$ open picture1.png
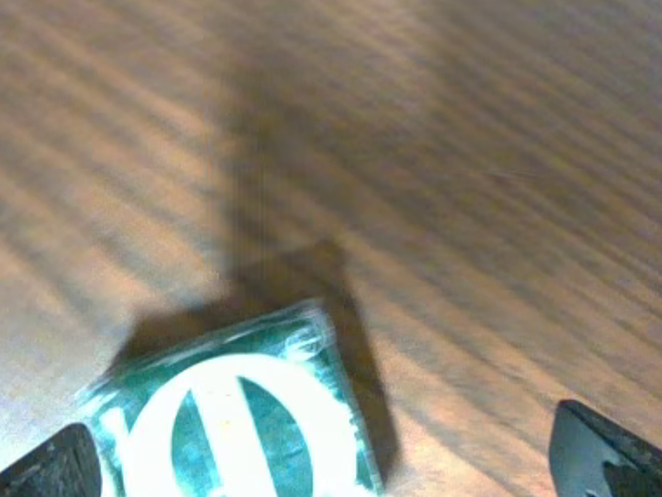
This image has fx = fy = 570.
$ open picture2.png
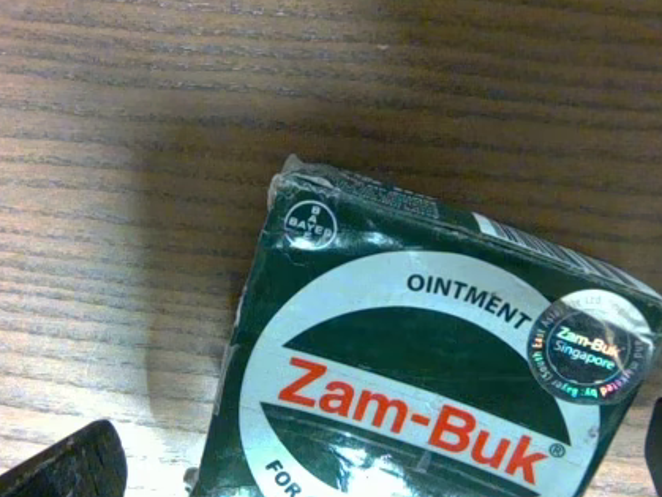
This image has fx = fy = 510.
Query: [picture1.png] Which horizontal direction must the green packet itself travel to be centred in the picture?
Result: Right.
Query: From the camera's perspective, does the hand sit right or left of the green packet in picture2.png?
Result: Left.
